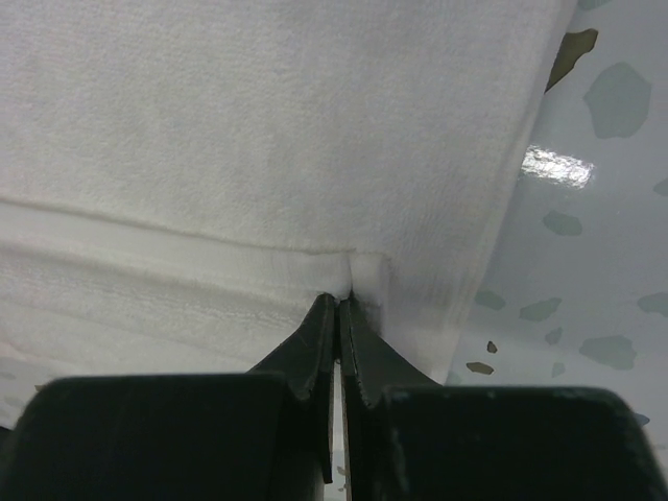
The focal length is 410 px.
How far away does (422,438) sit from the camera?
31 mm

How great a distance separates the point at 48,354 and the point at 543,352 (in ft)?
0.85

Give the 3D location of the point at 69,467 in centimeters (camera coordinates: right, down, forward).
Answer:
(-2.0, 1.5, 3.0)

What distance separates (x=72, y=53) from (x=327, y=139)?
86mm

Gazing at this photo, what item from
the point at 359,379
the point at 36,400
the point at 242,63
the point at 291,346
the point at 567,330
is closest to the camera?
the point at 36,400

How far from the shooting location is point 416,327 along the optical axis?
6.14 inches

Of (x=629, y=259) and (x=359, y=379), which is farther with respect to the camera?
(x=629, y=259)

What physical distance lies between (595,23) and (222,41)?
3.73 inches

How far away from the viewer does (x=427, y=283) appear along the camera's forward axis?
0.14 metres

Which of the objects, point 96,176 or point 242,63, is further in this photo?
point 96,176

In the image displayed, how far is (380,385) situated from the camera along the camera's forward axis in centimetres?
7.2

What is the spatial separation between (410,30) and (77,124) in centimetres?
11.7

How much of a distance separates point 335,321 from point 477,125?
0.07 m

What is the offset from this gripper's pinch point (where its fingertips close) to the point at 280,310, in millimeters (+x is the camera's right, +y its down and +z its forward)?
(-24, 4, 16)

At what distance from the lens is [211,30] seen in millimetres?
114

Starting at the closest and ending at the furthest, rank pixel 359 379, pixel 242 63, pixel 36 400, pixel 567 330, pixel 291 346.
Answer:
1. pixel 36 400
2. pixel 359 379
3. pixel 291 346
4. pixel 242 63
5. pixel 567 330

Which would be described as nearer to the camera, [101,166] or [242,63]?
[242,63]

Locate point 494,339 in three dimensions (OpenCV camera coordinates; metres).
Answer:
(0.056, 0.031, 0.152)

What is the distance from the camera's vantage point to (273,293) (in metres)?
0.16

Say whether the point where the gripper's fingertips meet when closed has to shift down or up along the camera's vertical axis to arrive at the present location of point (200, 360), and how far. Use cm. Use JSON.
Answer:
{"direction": "down", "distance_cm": 3.2}

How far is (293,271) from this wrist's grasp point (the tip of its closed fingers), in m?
0.02

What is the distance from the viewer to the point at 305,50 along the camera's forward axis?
111 millimetres

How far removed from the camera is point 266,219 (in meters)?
0.14

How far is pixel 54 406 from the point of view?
0.106 ft

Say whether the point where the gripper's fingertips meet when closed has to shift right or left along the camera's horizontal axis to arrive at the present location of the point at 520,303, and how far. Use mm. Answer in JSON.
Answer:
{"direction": "right", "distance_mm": 62}

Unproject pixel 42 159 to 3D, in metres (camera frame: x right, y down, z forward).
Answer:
(-0.114, -0.037, 0.154)

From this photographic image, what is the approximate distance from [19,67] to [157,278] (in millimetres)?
86
